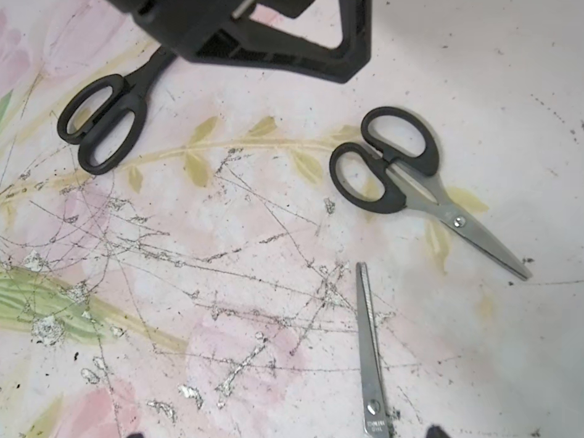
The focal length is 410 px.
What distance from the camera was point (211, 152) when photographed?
28.0cm

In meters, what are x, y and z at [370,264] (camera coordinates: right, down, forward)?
(0.043, 0.023, 0.229)

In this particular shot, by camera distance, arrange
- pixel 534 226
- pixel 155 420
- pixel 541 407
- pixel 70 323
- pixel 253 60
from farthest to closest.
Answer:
pixel 70 323 → pixel 155 420 → pixel 534 226 → pixel 541 407 → pixel 253 60

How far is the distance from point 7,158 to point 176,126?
6.35 inches

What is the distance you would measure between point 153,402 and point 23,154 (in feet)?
0.739

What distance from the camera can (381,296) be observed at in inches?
8.76

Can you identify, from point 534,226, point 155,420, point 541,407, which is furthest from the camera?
point 155,420

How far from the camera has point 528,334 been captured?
0.199 meters

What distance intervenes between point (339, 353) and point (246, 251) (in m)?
0.078

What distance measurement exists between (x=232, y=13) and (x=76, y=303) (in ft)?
0.795

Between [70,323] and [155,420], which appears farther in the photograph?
[70,323]

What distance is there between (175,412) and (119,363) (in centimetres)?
4.9

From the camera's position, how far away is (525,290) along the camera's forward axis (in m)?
0.204

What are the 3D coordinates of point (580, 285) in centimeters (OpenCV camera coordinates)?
(13.5, 2.9, 19.8)

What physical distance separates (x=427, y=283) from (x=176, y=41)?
171 millimetres

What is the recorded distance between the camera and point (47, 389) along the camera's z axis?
0.866 feet

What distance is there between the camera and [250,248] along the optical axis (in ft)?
0.827

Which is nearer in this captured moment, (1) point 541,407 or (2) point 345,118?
(1) point 541,407

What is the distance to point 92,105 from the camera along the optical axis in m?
0.326

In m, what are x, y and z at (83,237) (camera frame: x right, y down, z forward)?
(-0.149, 0.012, 0.291)

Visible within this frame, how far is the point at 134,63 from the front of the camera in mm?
327

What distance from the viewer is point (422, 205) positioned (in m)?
0.227

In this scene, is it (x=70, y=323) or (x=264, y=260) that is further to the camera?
(x=70, y=323)
